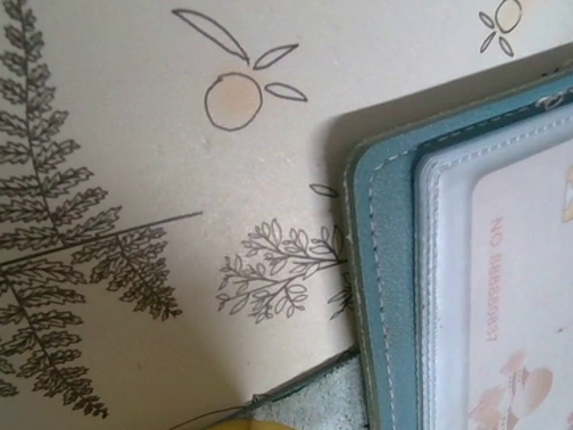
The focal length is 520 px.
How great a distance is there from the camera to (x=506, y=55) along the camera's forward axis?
9.6cm

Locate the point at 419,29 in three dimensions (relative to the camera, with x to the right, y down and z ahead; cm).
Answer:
(2.0, -2.9, 8.5)

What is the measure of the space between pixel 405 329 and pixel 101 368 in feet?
0.174

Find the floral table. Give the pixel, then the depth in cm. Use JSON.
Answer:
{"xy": [9, 97], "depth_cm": 5.8}

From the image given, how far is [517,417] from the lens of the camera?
0.121 meters

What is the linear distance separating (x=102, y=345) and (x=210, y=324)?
1.7 cm

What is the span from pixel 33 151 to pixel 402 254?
2.31 inches

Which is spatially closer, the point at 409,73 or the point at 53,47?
the point at 53,47

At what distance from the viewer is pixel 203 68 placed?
0.069 metres

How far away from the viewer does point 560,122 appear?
3.87 inches

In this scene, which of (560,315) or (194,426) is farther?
(560,315)

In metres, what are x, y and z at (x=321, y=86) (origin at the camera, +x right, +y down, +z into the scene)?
(0.005, -0.019, 0.079)

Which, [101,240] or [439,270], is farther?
[439,270]

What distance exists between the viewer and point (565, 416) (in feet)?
0.439

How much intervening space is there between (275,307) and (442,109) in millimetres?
44

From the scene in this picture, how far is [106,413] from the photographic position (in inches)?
2.99

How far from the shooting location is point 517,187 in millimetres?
97

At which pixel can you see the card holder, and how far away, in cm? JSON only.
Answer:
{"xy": [382, 280], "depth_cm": 8.8}

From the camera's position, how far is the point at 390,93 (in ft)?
0.280
